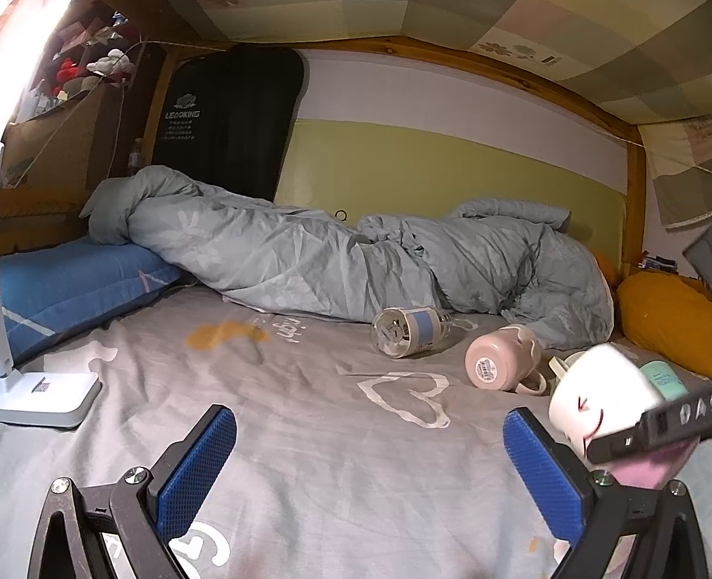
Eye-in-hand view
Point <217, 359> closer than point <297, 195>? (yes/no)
Yes.

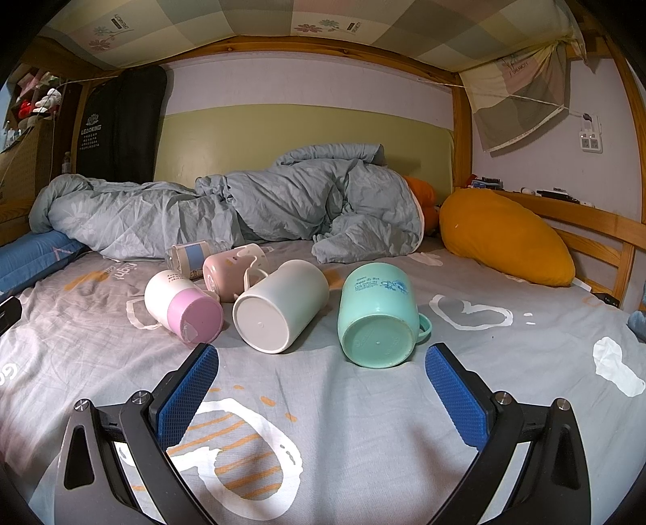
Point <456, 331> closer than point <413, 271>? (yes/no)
Yes.

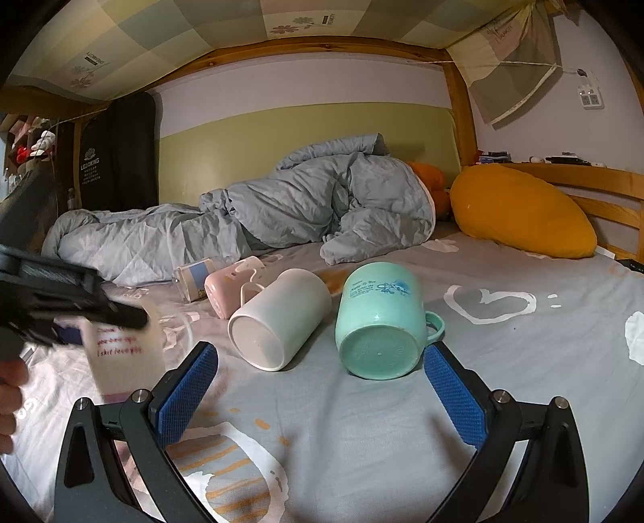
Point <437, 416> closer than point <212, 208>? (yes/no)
Yes.

